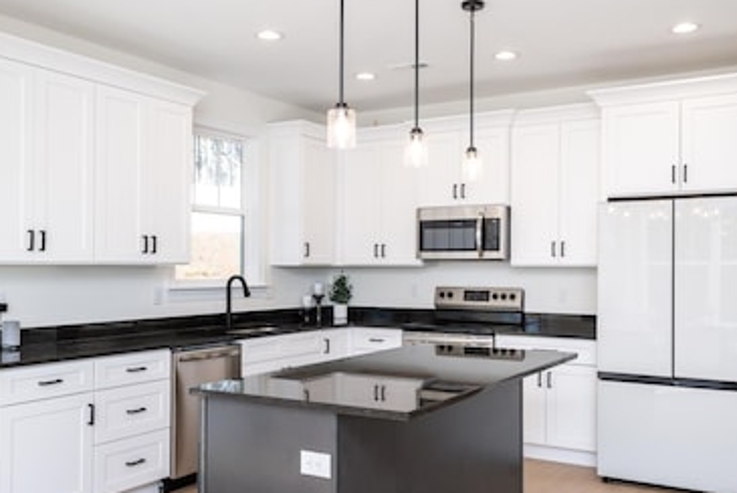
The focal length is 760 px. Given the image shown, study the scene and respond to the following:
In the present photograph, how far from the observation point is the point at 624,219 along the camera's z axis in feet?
15.1

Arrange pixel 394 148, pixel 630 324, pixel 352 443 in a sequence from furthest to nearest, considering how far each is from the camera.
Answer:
pixel 394 148, pixel 630 324, pixel 352 443

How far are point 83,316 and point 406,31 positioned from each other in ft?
8.37

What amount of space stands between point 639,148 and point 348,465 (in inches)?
124

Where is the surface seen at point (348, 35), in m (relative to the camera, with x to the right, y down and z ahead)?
(-0.12, -1.25, 4.51)

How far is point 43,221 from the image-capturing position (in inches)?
158

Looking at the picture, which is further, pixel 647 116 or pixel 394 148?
pixel 394 148

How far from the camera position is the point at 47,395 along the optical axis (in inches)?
145

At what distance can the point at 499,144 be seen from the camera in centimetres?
552

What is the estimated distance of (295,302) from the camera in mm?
6268

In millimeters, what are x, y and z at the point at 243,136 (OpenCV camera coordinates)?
(-965, -848, 5871)

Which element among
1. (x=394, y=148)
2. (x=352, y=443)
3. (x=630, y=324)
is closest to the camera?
(x=352, y=443)

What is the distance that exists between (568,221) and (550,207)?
0.55 feet

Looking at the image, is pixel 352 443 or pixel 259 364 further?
pixel 259 364

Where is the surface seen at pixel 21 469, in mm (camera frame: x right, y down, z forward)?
(-1637, 1053, 3575)

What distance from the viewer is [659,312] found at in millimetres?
4500

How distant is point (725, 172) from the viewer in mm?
4536

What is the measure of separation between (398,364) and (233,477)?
0.90 metres

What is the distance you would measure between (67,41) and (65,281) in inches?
56.0

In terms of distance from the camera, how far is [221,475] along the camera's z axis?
2.78 m

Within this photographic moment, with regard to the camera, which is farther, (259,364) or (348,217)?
(348,217)

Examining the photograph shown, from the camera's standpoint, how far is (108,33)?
14.7 feet

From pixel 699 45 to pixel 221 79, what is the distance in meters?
3.22
